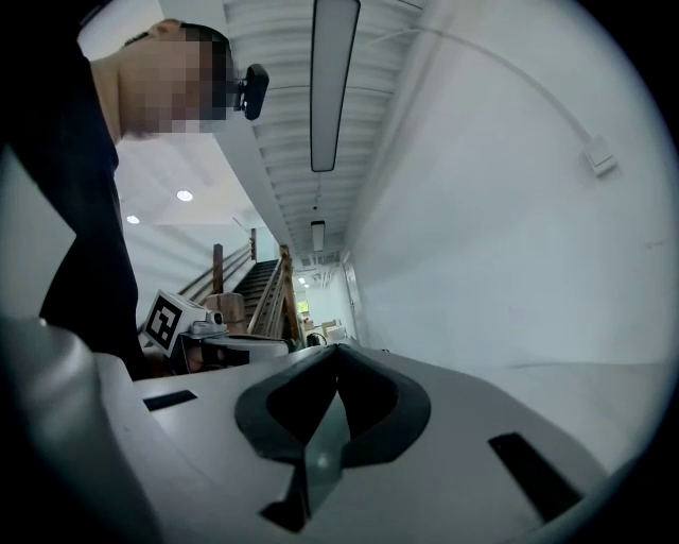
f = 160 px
depth of the point at [309, 170]
In meters, please. Answer in JSON.
Answer:
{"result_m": 1.53}
Need depth of the point at [430, 235] from the camera. In meters, please. Answer in JSON.
Answer:
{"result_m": 0.91}
whats closer to the camera the point at [195, 267] or the point at [300, 135]
Answer in JSON.
Answer:
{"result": "point at [300, 135]"}
How much more distant from the viewpoint is the point at [208, 284] than the point at [474, 235]? In meters, please. Answer in JSON.
Answer:
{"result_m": 1.68}
